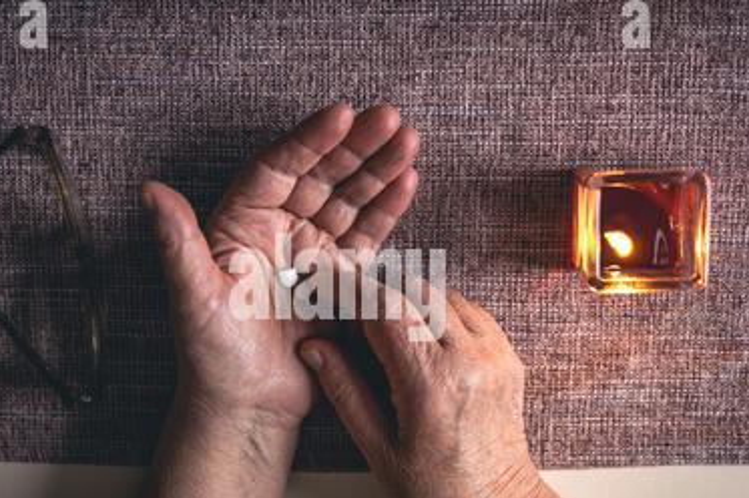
Looking through the camera, the square glass votive near <641, 229> is about 0.717 metres away.
Along the camera's viewing axis, the surface at <53, 67> is 0.746 metres out.
The surface at <310, 434> appears at a camera distance of 0.765 metres.
distance from the square glass votive near <641, 229> to the surface at <511, 458> is roughly 0.148 metres
